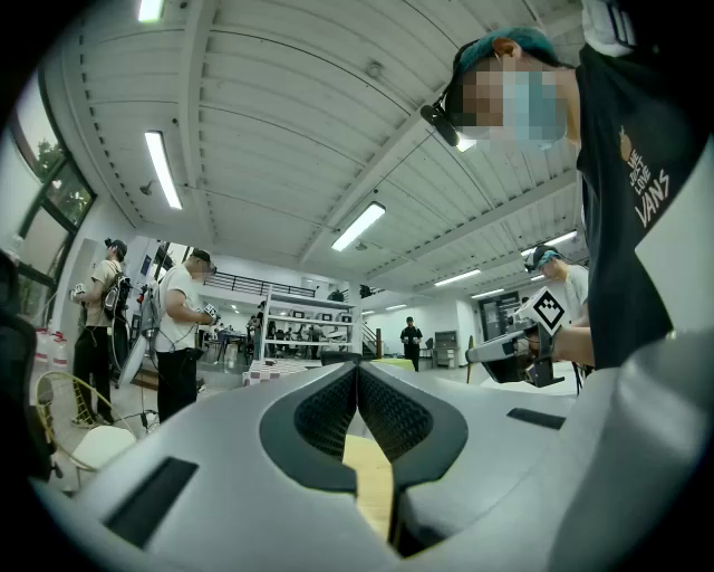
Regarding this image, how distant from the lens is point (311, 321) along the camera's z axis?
3.281m

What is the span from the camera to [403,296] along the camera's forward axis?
5193mm

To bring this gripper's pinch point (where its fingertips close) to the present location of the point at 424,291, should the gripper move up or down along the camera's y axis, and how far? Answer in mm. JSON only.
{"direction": "down", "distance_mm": 212}

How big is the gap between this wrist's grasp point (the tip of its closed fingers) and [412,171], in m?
2.307

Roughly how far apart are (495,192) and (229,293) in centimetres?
833.3

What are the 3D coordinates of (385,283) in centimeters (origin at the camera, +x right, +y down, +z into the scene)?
(79.5, 2.5, 484.7)

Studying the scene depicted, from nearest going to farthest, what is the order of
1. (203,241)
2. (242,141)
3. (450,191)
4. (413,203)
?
(242,141), (450,191), (413,203), (203,241)

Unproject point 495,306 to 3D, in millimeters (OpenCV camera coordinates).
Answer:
(4462, 790, 4544)

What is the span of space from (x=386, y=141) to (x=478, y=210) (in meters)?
1.899

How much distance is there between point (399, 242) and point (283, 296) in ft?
8.352

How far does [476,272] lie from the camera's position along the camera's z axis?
362.4 cm

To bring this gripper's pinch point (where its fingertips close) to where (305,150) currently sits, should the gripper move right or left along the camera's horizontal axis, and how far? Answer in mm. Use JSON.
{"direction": "left", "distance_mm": 591}

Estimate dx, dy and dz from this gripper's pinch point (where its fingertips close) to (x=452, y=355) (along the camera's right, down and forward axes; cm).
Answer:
(280.3, 214.3, 430.4)

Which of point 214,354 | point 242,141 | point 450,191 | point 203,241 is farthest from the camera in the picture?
point 214,354

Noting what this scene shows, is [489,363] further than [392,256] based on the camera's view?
No

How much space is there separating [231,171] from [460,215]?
3452 mm

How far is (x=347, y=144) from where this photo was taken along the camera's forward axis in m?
1.506

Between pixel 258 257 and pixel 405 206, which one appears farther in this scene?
pixel 258 257

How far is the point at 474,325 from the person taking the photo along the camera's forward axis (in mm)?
4767

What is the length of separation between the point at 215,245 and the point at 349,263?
3.110 metres

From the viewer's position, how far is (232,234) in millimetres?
2901

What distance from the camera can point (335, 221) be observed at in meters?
2.460

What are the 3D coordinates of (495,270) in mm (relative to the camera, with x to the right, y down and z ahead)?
(3942, -326, 4034)

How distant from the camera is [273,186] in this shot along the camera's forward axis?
77.16 inches

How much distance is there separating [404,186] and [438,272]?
3228 mm

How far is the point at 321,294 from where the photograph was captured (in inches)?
249.30

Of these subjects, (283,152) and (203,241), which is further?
(203,241)
